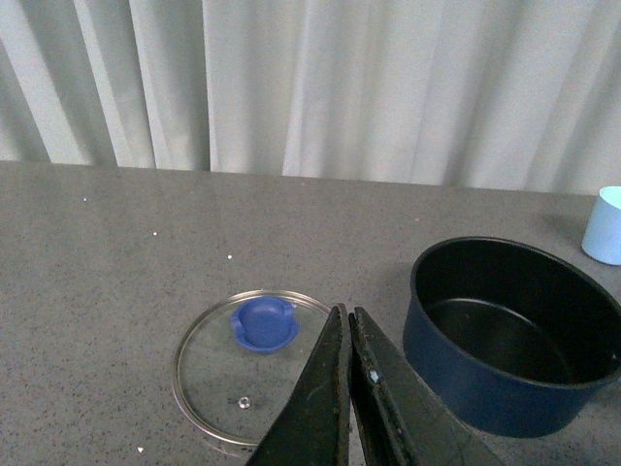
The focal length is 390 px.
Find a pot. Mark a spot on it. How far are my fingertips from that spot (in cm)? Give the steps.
Where the fingertips would meet: pixel (343, 320), depth ~ 10.2 cm
Pot: pixel (511, 334), depth ~ 38.8 cm
Ahead = object depth - fingertip depth = 38.8 - 10.2 = 28.6 cm
Right of the fingertips ~ 19.5 cm
Down from the fingertips ~ 7.5 cm
Total distance = sqrt(ahead**2 + right**2 + down**2) = sqrt(28.6**2 + 19.5**2 + 7.5**2) = 35.4 cm
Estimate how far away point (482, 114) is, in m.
0.61
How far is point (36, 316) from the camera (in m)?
0.40
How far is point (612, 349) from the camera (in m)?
0.30
